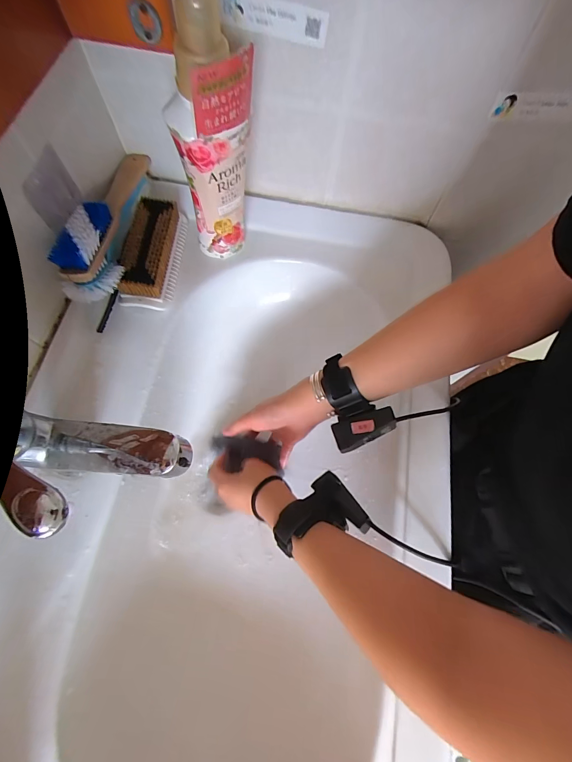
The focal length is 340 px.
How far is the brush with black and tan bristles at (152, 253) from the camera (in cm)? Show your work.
Opposite edges: (163, 199), (140, 306)
Actual size across the line of sight ≈ 14.6 cm
Size in pixels = √((163 - 140)² + (306 - 199)²) = 109 px
Depth = focal length · actual size / size in pixels = 340 · 14.6 / 109 = 45.5 cm
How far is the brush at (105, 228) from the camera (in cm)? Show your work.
Opposite edges: (126, 155), (87, 302)
Actual size across the line of sight ≈ 18.6 cm
Size in pixels = √((126 - 87)² + (302 - 155)²) = 152 px
Depth = focal length · actual size / size in pixels = 340 · 18.6 / 152 = 41.6 cm
